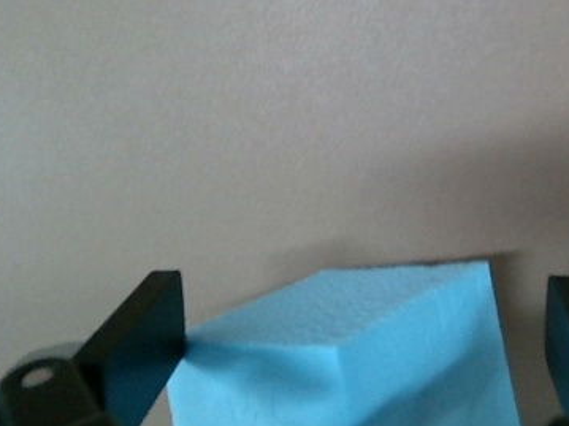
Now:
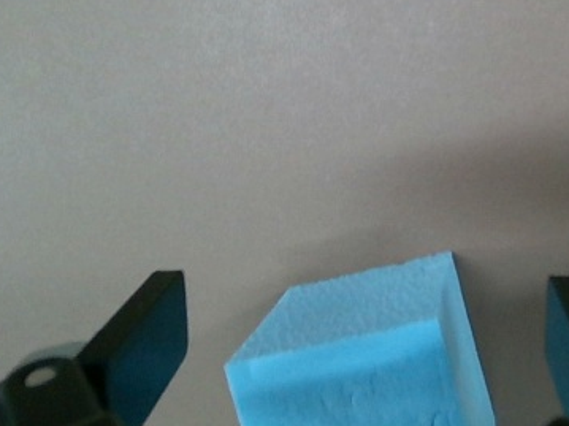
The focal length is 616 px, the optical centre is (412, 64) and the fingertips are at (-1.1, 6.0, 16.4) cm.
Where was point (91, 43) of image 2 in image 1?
[100, 32]
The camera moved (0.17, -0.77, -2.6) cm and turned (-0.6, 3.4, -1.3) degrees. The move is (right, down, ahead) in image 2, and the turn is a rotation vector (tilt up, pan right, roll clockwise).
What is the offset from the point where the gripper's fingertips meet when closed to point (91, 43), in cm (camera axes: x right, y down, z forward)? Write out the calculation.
In image 1: (100, 32)
Lens distortion: small
With the camera's turn undone = (100, 32) rotated by (0.6, -3.4, 1.3) degrees = (53, 17)
Parallax in x = 53 - 91 = -38 px
Pixels from centre = 53 - 412 = -359 px
Depth = (focal length * move right - pixels from centre * move ahead) / parallax = (616 * 0.17 - (-359) * (-2.6)) / (-38) = (104.72 - 933.4) / (-38) = -828.68 / (-38) = 21.8 cm
Right of the camera = (x - centre x) * depth / focal length = (91 - 412) * 21.8 / 616 = -11.4 cm
Down from the camera = (y - centre y) * depth / focal length = (43 - 64) * 21.8 / 616 = -0.7 cm
Offset = (right, down, depth) - fingertips = (-11.4, -0.7, 21.8) - (-1.1, 6.0, 16.4) = (-10.3, -6.7, 5.4) cm
Between the fingers? no
